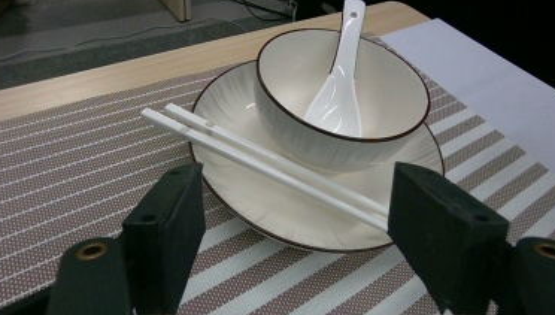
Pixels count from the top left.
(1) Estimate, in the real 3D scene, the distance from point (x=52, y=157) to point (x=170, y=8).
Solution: 164.6 centimeters
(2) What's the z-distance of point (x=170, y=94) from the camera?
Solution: 28.0 centimeters
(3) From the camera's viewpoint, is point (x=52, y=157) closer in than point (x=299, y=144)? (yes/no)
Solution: no
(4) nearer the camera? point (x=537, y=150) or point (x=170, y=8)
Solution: point (x=537, y=150)
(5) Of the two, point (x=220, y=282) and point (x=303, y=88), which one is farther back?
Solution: point (x=303, y=88)
